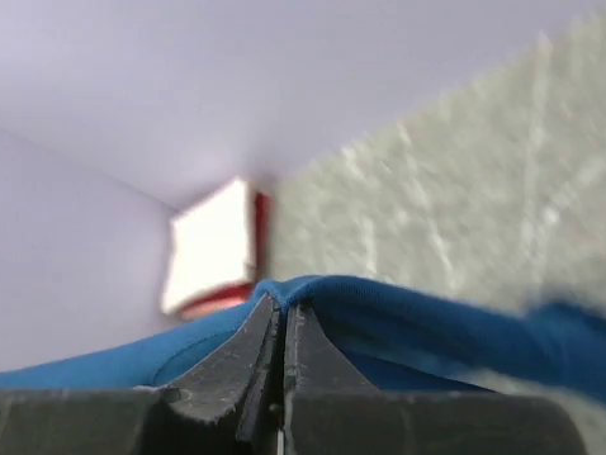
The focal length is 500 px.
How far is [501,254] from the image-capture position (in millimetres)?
603

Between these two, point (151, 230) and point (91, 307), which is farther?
point (151, 230)

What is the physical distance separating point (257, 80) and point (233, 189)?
26.7 centimetres

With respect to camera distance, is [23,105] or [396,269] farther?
[23,105]

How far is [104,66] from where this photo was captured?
788mm

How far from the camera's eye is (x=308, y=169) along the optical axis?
963mm

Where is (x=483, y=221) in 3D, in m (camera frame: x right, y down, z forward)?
(0.232, -0.008, 0.638)

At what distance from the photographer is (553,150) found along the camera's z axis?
23.81 inches

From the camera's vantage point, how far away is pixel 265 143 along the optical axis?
0.927 meters

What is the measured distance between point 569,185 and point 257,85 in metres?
0.478

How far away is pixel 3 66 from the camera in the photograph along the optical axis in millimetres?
802

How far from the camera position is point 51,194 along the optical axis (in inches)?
38.47

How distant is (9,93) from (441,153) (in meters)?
0.728

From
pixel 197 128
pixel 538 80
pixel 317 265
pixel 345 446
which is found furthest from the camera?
pixel 197 128

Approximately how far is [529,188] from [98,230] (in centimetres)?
81.4

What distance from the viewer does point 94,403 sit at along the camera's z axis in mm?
33

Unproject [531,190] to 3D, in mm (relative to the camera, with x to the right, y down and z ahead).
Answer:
(279, -45, 604)

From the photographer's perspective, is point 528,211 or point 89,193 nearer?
point 528,211

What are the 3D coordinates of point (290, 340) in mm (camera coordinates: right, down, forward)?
(-2, 23, 103)

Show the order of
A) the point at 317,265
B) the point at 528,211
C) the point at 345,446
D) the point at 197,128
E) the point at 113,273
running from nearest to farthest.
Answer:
1. the point at 345,446
2. the point at 528,211
3. the point at 317,265
4. the point at 197,128
5. the point at 113,273

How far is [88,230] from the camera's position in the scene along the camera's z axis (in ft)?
3.305

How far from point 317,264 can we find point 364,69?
1.049 feet

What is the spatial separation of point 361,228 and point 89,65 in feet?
1.645
